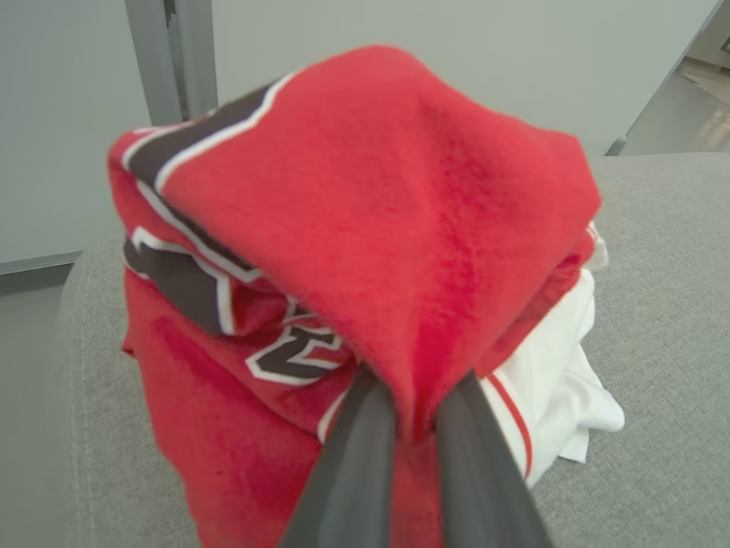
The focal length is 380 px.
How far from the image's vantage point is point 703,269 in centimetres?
31.7

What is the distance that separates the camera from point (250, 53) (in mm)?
461

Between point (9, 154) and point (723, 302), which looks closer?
point (723, 302)

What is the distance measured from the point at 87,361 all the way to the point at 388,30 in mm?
507

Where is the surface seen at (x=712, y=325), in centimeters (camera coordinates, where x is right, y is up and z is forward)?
(27.3, -4.1, 26.4)

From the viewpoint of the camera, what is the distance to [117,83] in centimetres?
43.1

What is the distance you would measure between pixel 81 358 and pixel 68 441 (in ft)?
0.145

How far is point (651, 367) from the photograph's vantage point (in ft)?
0.742

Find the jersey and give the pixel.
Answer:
(288, 357)

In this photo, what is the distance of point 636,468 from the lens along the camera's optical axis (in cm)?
17.8

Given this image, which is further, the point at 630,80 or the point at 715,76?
the point at 715,76

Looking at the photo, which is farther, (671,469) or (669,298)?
(669,298)

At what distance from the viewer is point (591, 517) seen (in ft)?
0.526

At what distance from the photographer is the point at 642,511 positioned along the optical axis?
16.4cm

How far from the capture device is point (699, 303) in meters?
0.280

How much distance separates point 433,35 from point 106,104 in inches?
16.96

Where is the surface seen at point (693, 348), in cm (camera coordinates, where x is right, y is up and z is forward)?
(23.6, -5.4, 24.3)

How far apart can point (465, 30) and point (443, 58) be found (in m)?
0.049
